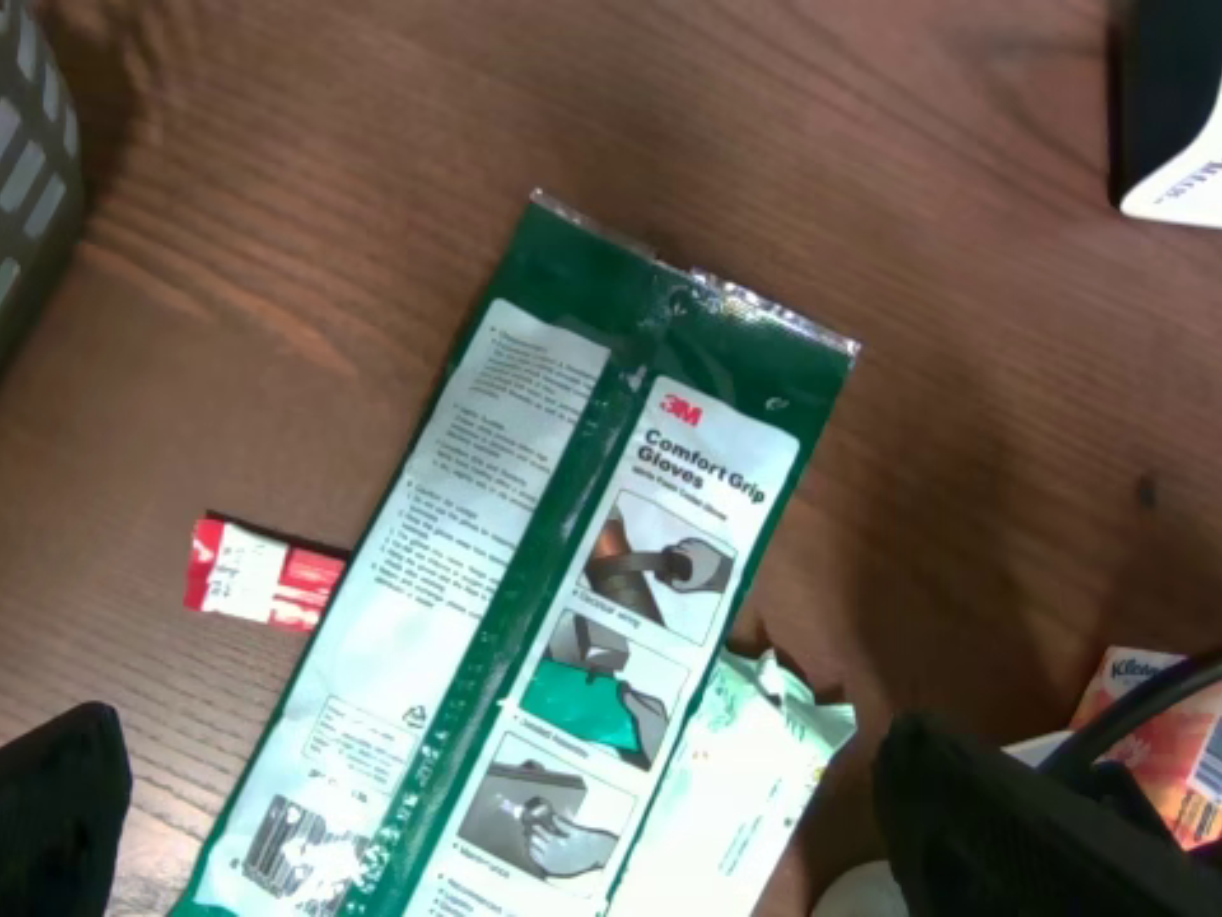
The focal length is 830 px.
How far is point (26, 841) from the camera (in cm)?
7.8
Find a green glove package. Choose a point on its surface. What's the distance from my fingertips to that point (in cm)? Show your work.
Where the fingertips would meet: pixel (487, 753), depth: about 9.5 cm
Green glove package: pixel (451, 793), depth: about 28.3 cm
Ahead = object depth - fingertip depth = 28.3 - 9.5 = 18.8 cm
Right of the fingertips: about -1.4 cm
Down from the fingertips: about 8.1 cm
Distance = sqrt(ahead^2 + right^2 + down^2) = sqrt(18.8^2 + (-1.4)^2 + 8.1^2) = 20.5 cm
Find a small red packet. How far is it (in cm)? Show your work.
Pixel: (266, 574)
Opposite edges: (188, 559), (333, 589)
Apparent size = sqrt((333 - 188)^2 + (589 - 559)^2) = 148 px
Real size: about 5.4 cm
Distance from the camera = focal length * real size / apparent size = 830 * 5.4 / 148 = 30.3 cm
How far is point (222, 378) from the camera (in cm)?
31.5
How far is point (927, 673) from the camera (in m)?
0.34
